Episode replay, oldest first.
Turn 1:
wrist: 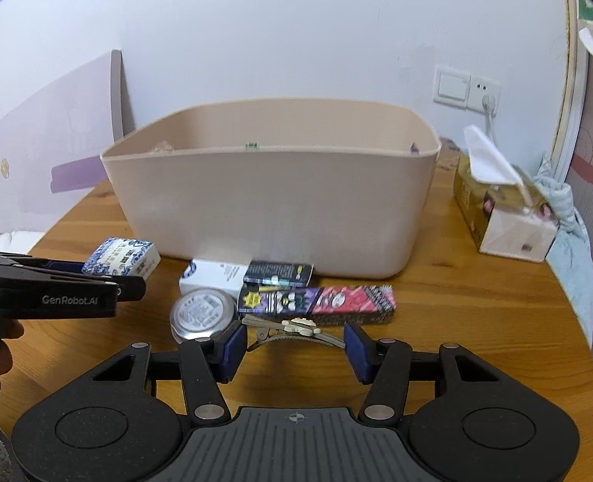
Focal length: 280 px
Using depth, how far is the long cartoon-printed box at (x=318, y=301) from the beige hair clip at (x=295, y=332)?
0.056 m
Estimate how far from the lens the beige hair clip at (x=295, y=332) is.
0.145 m
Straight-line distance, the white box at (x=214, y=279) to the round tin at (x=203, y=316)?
0.043 m
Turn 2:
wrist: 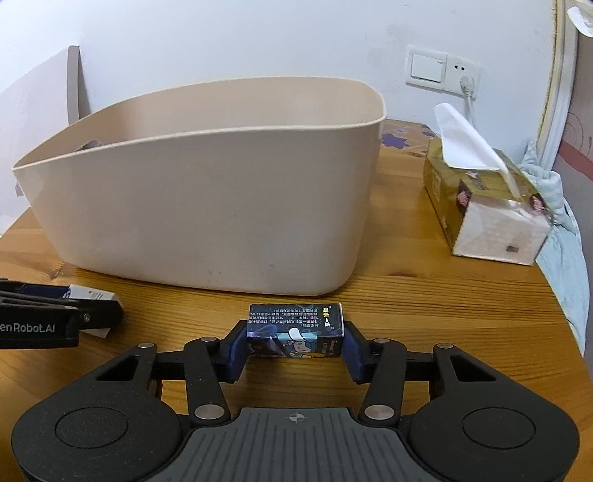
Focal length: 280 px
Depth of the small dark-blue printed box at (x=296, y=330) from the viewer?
0.128 m
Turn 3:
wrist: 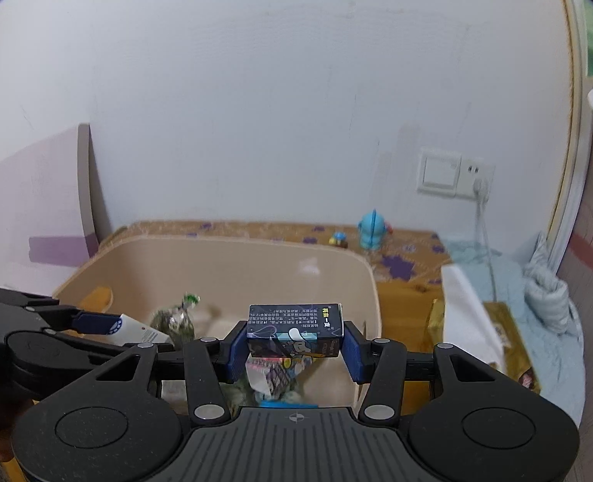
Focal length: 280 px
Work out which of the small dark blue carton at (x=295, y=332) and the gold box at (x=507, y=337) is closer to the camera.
the small dark blue carton
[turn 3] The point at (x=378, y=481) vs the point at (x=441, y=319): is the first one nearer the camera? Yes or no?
yes
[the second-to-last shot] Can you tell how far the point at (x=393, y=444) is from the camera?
0.044 m
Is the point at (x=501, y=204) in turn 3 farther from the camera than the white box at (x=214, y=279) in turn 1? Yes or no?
yes
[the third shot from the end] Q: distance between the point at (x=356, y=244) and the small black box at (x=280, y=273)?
0.062 m
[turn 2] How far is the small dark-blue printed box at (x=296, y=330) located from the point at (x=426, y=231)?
0.182 m
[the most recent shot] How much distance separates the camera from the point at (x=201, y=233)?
0.593 m
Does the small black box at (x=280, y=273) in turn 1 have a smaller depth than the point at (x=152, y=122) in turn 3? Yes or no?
yes
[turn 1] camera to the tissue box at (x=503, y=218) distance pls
0.235 m
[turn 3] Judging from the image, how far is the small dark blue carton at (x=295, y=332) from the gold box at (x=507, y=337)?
0.231 m
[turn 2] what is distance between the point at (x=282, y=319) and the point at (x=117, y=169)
0.113 m
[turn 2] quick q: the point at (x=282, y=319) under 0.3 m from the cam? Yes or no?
yes
